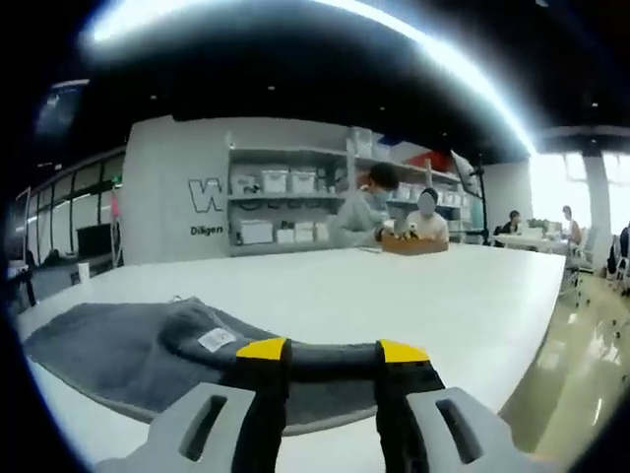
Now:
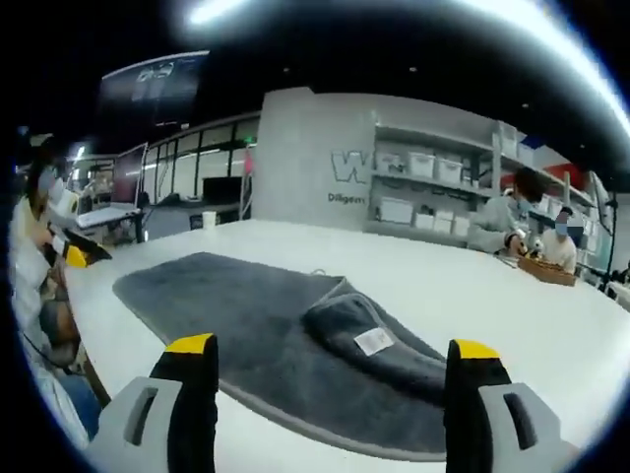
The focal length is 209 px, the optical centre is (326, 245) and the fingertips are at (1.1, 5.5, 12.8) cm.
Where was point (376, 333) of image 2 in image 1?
[217, 332]
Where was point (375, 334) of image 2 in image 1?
[216, 333]
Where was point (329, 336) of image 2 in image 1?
[179, 345]
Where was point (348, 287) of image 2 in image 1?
[198, 303]
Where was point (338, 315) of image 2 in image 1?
[180, 324]
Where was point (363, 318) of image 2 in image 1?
[203, 322]
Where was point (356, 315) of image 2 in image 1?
[196, 320]
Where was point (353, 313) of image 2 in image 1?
[193, 319]
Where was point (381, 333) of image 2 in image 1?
[222, 332]
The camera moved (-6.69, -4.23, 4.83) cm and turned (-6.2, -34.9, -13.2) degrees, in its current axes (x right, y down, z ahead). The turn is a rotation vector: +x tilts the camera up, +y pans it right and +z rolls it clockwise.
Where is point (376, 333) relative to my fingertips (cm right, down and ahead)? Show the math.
Same point in image 1: (217, 332)
Lens distortion: noticeable, but triangulation still works here
With the camera's turn undone = (217, 332) rotated by (6.2, 34.9, 13.2) degrees = (342, 288)
Shift in y = 288 − 333 = -45 px
Pixels from centre = 288 − 245 = 43 px
Depth = (focal length × move down − pixels from centre × move ahead) ÷ shift = (209 × (-4.23) − 43 × 4.83) ÷ (-45) = (-884.07 − 207.69) ÷ (-45) = -1091.76 ÷ (-45) = 24.3 cm
Right of the camera ≈ 6.2 cm
Down from the camera ≈ 11.1 cm
From the fingertips = (right, down, depth) − fingertips = (6.2, 11.1, 24.3) − (1.1, 5.5, 12.8) = (5.1, 5.6, 11.5) cm
Between the fingers? no
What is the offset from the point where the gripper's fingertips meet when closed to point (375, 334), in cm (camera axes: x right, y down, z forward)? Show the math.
Same point in image 1: (216, 333)
Lens distortion: noticeable, but triangulation still works here
With the camera's turn undone = (216, 333) rotated by (6.2, 34.9, 13.2) degrees = (341, 289)
Shift in y = 289 − 334 = -45 px
Pixels from centre = 289 − 245 = 44 px
Depth = (focal length × move down − pixels from centre × move ahead) ÷ shift = (209 × (-4.23) − 44 × 4.83) ÷ (-45) = (-884.07 − 212.52) ÷ (-45) = -1096.59 ÷ (-45) = 24.4 cm
Right of the camera ≈ 6.2 cm
Down from the camera ≈ 11.3 cm
From the fingertips = (right, down, depth) − fingertips = (6.2, 11.3, 24.4) − (1.1, 5.5, 12.8) = (5.1, 5.8, 11.6) cm
Between the fingers? no
